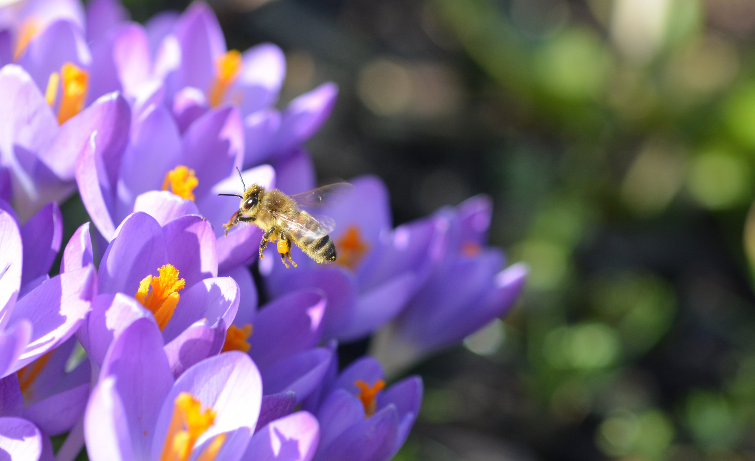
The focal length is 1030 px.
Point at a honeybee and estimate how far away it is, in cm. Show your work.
Pixel: (288, 220)
Edge pixels: (218, 194), (331, 239)
Size in pixels = √((331 - 218)² + (239 - 194)²) = 122 px
Real size ≈ 1.6 cm
Distance = focal length · real size / size in pixels = 1030 · 1.6 / 122 = 13.5 cm
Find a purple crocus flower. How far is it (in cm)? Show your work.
Pixel: (454, 291)
Edge pixels: (395, 371), (491, 202)
Size in pixels = √((491 - 395)² + (371 - 202)²) = 194 px
Real size ≈ 2.8 cm
Distance = focal length · real size / size in pixels = 1030 · 2.8 / 194 = 14.9 cm
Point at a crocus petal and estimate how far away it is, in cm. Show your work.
Pixel: (54, 311)
Edge pixels: (13, 370), (90, 266)
Size in pixels = √((90 - 13)² + (370 - 266)²) = 129 px
Real size ≈ 1.4 cm
Distance = focal length · real size / size in pixels = 1030 · 1.4 / 129 = 11.2 cm
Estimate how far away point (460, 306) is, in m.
0.14
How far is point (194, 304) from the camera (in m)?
0.11
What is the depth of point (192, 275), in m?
0.12
